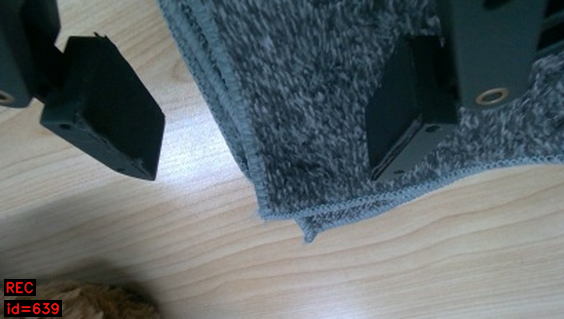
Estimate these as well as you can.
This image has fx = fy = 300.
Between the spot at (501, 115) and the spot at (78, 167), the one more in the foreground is the spot at (501, 115).
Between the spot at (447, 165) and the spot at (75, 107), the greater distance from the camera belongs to the spot at (447, 165).
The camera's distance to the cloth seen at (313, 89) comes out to 118 millimeters.
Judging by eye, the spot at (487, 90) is 65 millimeters from the camera.
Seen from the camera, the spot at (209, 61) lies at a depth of 123 millimeters.
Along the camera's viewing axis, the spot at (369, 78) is 110 millimeters out.
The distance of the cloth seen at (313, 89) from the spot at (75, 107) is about 79 millimeters.
